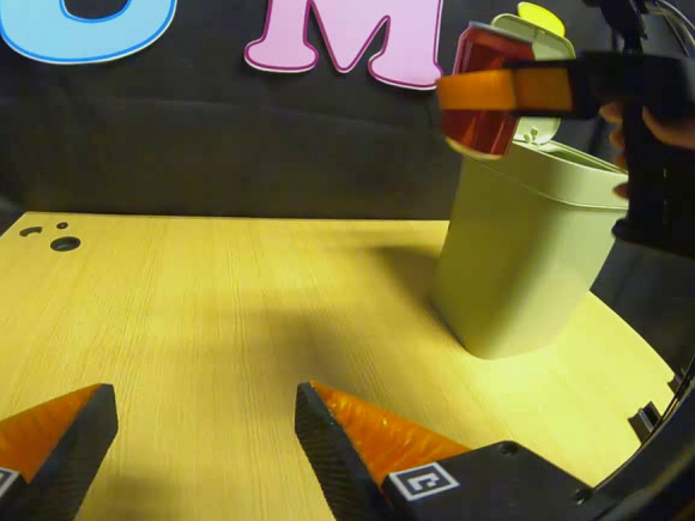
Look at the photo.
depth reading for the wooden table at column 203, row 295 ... 19.7 inches
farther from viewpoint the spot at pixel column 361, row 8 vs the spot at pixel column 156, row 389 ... the spot at pixel column 361, row 8
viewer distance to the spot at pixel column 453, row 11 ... 21.6 inches
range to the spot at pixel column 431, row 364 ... 18.8 inches
